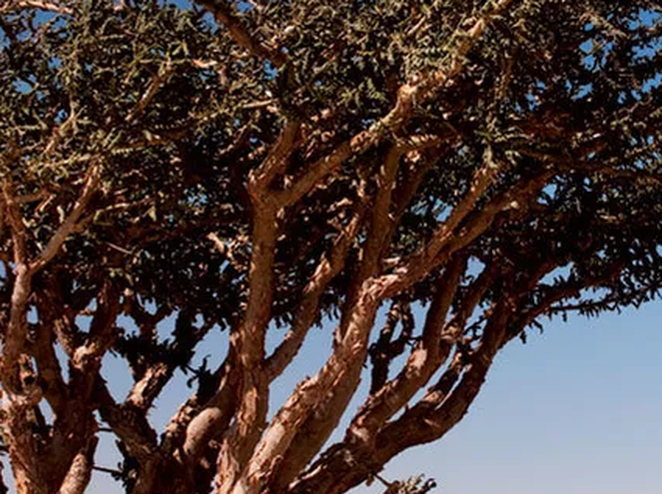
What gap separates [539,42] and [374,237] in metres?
2.41

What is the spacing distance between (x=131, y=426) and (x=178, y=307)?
1.38 metres

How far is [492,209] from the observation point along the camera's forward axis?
10440 millimetres

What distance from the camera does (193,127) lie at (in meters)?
9.93

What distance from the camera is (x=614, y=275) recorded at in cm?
1218

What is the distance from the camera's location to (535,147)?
10491 millimetres

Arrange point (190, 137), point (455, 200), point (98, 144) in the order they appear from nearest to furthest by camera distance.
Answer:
1. point (98, 144)
2. point (190, 137)
3. point (455, 200)

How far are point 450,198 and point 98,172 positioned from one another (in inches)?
189

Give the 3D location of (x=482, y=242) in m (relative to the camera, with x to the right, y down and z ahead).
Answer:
(1.49, -0.05, 12.31)

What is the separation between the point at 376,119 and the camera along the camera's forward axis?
11.1 m

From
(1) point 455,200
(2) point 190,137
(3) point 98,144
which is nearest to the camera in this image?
(3) point 98,144

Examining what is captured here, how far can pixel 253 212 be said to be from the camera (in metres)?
10.8

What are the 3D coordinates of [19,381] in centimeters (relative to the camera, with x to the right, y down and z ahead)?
(-278, 120, 1064)

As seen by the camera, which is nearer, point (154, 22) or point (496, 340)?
point (154, 22)

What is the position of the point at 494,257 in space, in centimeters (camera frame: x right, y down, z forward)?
(162, 11, 1236)

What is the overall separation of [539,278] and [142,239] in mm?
3960

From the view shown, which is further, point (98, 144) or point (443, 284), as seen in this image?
point (443, 284)

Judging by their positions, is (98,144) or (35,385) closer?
(98,144)

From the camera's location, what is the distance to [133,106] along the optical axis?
9769mm

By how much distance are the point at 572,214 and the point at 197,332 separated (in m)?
4.12

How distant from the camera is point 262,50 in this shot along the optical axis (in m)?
9.54

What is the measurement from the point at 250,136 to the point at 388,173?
172 cm

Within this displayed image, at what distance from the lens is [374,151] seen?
10.9 m
